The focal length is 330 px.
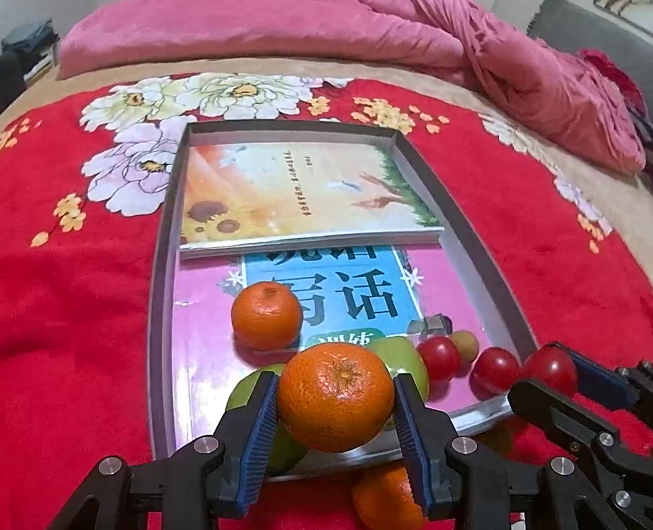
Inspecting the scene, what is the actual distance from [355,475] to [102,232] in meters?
0.239

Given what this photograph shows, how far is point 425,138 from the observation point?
15.05 inches

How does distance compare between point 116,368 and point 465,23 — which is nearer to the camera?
point 116,368

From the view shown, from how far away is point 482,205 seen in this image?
0.317 metres

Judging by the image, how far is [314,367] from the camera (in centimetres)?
10.4

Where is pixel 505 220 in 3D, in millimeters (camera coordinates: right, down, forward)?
(183, -50, 308)

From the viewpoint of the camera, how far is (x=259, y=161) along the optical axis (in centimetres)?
29.1

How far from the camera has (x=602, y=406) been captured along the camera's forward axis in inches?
4.41

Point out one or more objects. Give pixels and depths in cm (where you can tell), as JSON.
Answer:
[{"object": "pink duvet", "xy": [346, 28], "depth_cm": 56.6}, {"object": "grey tray", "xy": [160, 304], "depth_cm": 17.2}, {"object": "orange mandarin", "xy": [337, 397], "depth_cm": 9.7}, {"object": "small yellowish fruit", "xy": [465, 343], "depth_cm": 18.8}, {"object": "red flowered blanket", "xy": [22, 304]}]

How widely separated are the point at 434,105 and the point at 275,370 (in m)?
0.467

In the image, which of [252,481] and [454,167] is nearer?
[252,481]

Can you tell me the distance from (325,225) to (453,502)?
0.681ft

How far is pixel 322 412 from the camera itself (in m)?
0.096

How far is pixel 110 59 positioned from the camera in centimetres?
47.2

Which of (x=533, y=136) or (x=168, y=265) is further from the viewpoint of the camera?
(x=533, y=136)

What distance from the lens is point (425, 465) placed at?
0.067 metres

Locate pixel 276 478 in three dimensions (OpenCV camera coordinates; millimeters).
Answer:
(-21, 86, 114)

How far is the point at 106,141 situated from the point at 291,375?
33.6cm
